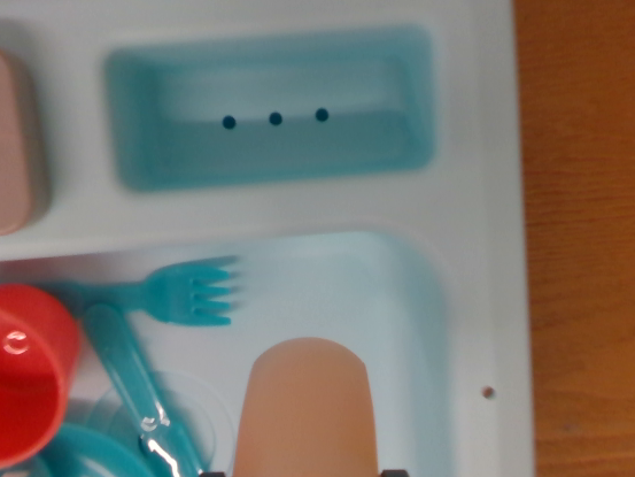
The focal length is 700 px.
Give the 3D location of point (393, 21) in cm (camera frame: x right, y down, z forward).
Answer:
(2.1, -6.1, 20.0)

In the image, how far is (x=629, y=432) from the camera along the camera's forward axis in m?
0.325

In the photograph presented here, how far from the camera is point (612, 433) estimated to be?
324 mm

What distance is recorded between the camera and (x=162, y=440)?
0.271 meters

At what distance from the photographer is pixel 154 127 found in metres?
0.230

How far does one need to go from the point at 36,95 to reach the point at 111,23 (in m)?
0.028

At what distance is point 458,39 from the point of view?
0.660ft

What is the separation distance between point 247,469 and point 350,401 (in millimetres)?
27

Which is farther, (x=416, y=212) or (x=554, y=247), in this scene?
(x=554, y=247)

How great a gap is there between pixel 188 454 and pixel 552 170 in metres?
0.191

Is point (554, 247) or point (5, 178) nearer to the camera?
point (5, 178)

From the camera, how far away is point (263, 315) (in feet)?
0.880

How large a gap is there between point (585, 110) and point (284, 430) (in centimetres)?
22.5

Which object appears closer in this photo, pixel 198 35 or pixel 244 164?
pixel 198 35

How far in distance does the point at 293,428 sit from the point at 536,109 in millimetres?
212

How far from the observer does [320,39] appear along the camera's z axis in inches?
8.11

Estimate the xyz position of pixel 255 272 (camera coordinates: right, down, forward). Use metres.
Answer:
(-0.024, 0.013, 0.265)

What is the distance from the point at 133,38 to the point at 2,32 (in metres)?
0.034

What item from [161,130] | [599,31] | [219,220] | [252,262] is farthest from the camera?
[599,31]

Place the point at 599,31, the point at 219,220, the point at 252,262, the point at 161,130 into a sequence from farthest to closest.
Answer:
the point at 599,31, the point at 252,262, the point at 161,130, the point at 219,220

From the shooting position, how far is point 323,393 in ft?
0.465

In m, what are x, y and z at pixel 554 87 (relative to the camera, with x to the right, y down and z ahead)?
(0.098, -0.062, 0.297)

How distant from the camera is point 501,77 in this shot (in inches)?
7.99
